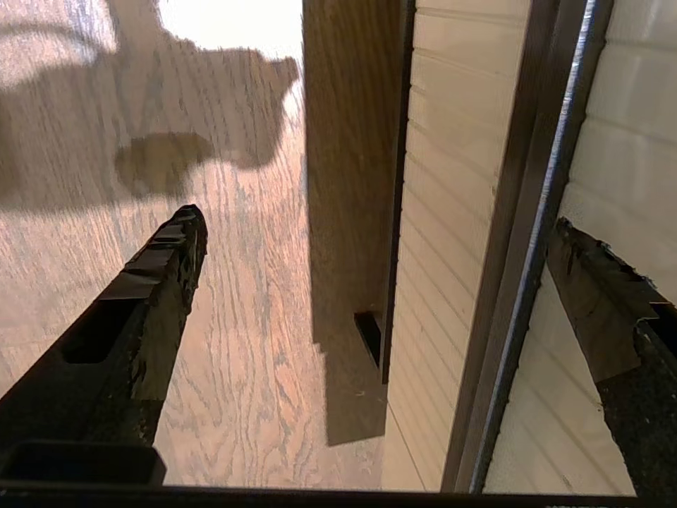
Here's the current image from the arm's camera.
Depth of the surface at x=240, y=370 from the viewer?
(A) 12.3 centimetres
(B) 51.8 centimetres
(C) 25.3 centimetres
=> (B)
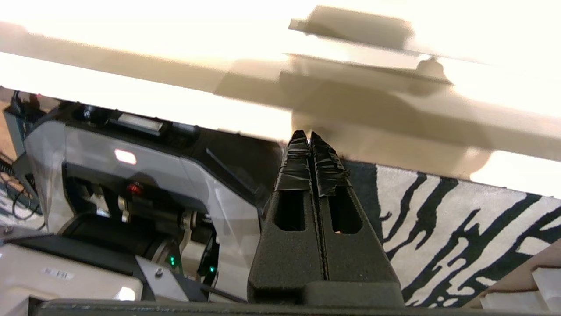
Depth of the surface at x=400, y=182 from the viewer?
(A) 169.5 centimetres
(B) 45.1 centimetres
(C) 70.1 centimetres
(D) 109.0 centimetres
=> (C)
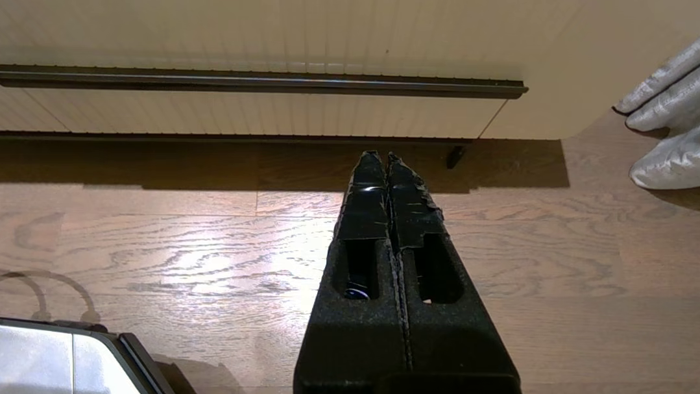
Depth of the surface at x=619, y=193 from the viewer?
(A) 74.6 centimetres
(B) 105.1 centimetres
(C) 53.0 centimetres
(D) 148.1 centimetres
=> (A)
